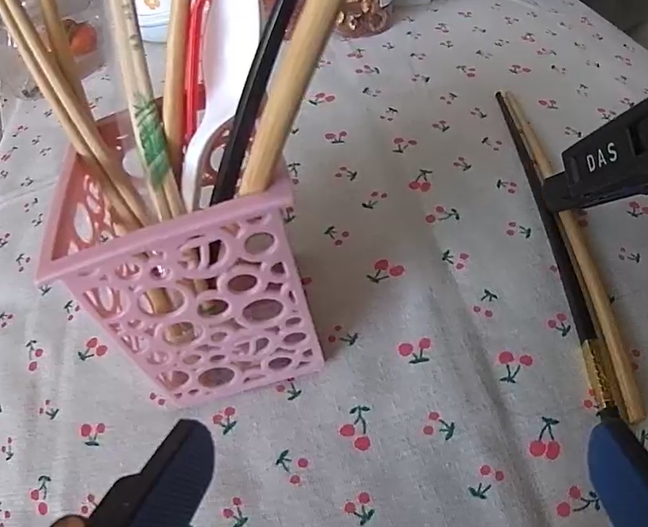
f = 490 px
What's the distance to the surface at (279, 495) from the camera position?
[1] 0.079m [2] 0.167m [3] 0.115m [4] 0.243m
2
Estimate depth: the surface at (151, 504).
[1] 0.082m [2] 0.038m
1
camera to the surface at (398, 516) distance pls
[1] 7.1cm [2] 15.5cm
2
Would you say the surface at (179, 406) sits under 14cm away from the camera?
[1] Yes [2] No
2
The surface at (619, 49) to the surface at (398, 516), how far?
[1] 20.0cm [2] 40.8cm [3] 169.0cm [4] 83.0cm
2
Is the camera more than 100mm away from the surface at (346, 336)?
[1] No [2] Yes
2
